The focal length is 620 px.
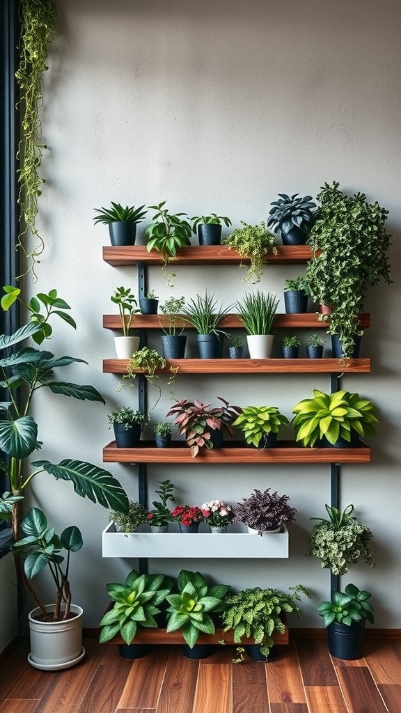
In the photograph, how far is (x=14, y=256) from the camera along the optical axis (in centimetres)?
310

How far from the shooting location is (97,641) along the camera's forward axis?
3.06 meters

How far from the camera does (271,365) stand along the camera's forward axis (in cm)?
288

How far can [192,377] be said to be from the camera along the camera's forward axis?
312 cm

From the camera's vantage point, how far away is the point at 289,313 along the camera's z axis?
2.96 meters

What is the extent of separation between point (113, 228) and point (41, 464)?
117cm

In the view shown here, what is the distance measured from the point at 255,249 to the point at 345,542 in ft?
4.59

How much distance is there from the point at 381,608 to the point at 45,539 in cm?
167

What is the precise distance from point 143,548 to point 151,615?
1.00 feet

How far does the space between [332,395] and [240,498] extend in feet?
2.30

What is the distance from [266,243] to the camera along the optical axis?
289 cm

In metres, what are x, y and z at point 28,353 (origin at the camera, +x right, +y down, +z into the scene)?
(-0.77, -0.01, 2.79)

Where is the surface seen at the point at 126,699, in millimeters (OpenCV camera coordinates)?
(-301, 1392, 2535)

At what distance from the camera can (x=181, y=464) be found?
311 centimetres

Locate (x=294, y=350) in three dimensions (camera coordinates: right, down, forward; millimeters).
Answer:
(446, -28, 2949)

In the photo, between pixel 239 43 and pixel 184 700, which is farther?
pixel 239 43

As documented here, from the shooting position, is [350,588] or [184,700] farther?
[350,588]

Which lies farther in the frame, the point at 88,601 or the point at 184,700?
the point at 88,601

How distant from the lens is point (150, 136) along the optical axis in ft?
10.3

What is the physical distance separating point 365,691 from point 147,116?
280 centimetres

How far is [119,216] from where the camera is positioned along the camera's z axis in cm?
296
